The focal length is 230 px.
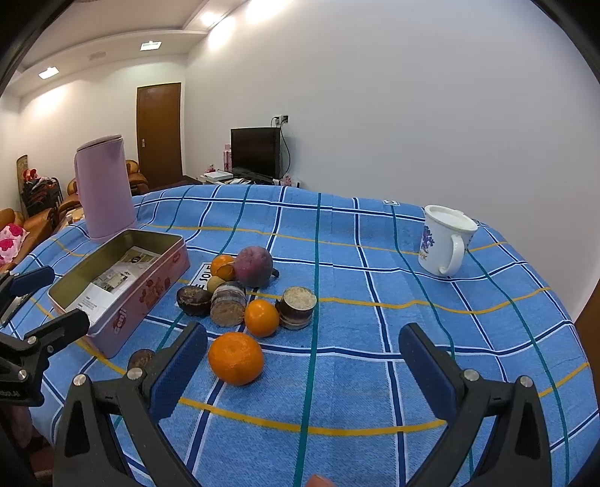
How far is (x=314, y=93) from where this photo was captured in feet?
4.603

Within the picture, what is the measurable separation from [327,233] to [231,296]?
0.254m

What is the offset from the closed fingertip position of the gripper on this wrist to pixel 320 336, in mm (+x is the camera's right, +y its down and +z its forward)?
(17, 44, 98)

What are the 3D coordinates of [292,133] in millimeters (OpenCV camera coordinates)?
(-84, -1026, 1698)

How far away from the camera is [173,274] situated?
28.0 cm

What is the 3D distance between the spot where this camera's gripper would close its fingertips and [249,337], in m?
0.079

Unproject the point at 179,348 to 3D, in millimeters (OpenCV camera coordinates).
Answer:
(-51, 38, 81)

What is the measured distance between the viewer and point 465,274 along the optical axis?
33.1cm

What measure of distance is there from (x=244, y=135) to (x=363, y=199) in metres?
1.931

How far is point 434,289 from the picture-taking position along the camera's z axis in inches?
11.88

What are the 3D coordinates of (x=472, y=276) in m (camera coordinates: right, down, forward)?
(0.297, 0.031, 0.322)

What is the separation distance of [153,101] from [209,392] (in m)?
4.690

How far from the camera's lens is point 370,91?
112.5cm

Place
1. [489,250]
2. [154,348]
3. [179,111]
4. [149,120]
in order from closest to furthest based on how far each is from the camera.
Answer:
[154,348] < [489,250] < [149,120] < [179,111]

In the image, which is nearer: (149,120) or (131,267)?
(131,267)

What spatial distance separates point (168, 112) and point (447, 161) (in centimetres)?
441.2

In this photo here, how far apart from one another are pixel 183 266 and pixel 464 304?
1.369 feet

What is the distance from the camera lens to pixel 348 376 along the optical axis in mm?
185

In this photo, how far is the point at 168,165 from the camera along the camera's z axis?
356.6 centimetres

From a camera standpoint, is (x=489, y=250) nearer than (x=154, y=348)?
No

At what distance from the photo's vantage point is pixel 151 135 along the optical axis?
3.055 metres

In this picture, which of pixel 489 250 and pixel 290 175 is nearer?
pixel 489 250

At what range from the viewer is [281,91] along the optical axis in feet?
5.264

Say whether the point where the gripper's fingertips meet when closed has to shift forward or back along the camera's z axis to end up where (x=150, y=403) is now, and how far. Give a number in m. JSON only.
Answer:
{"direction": "back", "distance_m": 0.078}

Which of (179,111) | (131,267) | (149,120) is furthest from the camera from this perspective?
(179,111)

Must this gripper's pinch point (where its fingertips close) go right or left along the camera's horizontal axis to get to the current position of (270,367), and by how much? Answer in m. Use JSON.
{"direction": "left", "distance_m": 0.030}

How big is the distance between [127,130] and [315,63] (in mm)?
3559
